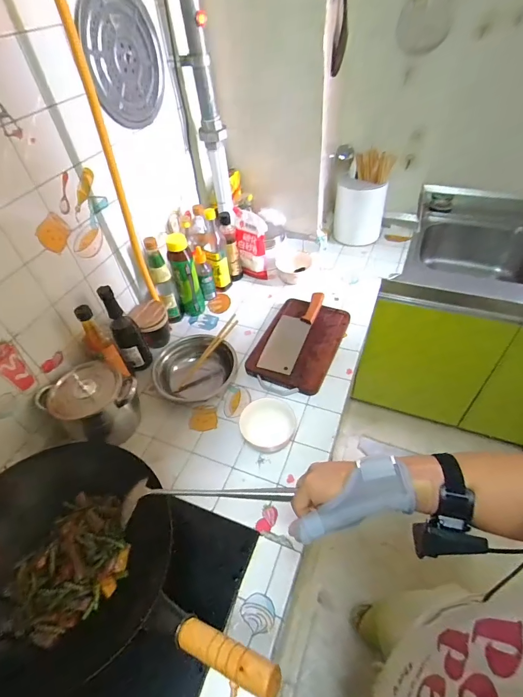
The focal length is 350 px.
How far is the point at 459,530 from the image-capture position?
40.7 cm

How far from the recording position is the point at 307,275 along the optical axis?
1.117 meters

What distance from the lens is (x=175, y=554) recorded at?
595 millimetres

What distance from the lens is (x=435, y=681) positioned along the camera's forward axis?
0.315 metres

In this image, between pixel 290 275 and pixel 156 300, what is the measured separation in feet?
1.388

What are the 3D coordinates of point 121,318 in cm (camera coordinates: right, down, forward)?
(-32.3, -6.9, 81.6)

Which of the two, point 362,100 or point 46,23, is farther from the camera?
point 362,100

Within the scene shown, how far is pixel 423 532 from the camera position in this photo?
16.20 inches

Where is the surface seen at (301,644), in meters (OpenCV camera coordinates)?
(0.125, 0.932, 1.109)

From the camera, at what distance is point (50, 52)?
0.603m

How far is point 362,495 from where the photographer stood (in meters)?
0.410

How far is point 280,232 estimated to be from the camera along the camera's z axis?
1129 mm

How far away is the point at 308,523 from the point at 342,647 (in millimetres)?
1032

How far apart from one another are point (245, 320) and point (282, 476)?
466mm

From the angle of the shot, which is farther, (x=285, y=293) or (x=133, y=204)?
(x=285, y=293)

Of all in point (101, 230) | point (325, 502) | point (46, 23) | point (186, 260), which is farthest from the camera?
point (186, 260)

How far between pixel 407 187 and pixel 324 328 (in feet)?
2.106

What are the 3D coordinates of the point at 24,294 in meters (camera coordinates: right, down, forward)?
(-0.446, -0.101, 0.662)

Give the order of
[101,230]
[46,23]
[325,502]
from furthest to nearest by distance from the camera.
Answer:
[101,230], [46,23], [325,502]

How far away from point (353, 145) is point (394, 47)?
0.259 meters

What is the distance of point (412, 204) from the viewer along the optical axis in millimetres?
1205

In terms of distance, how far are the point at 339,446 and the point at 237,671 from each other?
123.4 centimetres

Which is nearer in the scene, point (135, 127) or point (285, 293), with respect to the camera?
point (135, 127)
